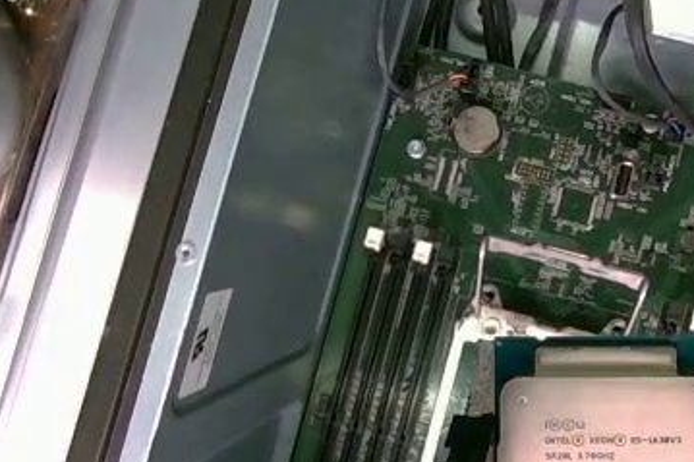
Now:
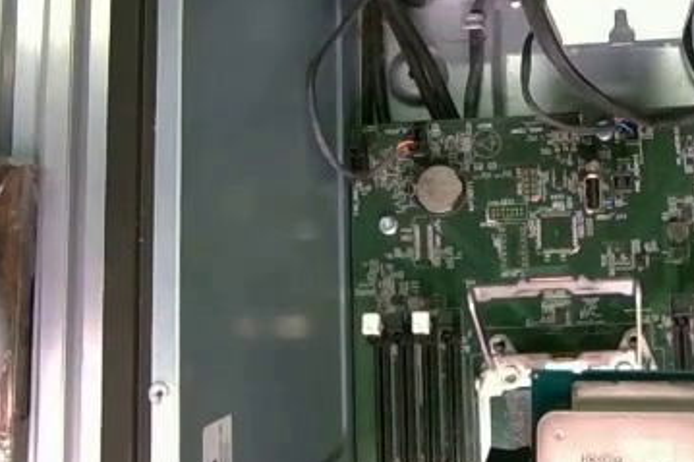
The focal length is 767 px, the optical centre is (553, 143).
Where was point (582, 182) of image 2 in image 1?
[615, 166]
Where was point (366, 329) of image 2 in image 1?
[367, 241]
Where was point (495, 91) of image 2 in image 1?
[556, 52]
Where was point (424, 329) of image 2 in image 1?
[423, 259]
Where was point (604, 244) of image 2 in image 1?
[617, 231]
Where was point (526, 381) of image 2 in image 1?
[503, 336]
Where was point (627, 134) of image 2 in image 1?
[673, 134]
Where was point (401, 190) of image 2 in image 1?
[438, 119]
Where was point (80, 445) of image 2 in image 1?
[56, 264]
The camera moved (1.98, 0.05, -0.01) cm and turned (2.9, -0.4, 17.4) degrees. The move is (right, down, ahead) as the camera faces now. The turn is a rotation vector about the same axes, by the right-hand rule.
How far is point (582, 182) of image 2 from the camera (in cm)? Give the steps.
Same point in image 1: (615, 166)
Lens distortion: small
With the camera's turn undone = (615, 166) rotated by (-2.9, 0.4, -17.4) degrees = (630, 184)
Disparity in x = 630 - 582 = 48 px
Pixels from centre = 630 - 553 = 77 px
Depth = (focal length × move right - pixels from centre × move ahead) / disparity = (767 × 1.98 - 77 × (-0.01)) / 48 = (1518.66 - (-0.77)) / 48 = 1519.43 / 48 = 31.7 cm
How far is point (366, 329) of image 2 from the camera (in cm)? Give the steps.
Same point in image 1: (367, 241)
Lens distortion: small
With the camera's turn undone = (367, 241) rotated by (-2.9, 0.4, -17.4) degrees = (415, 331)
Disparity in x = 415 - 366 = 49 px
Pixels from centre = 415 - 553 = -138 px
Depth = (focal length × move right - pixels from centre × move ahead) / disparity = (767 × 1.98 - (-138) × (-0.01)) / 49 = (1518.66 - 1.38) / 49 = 1517.28 / 49 = 31.0 cm
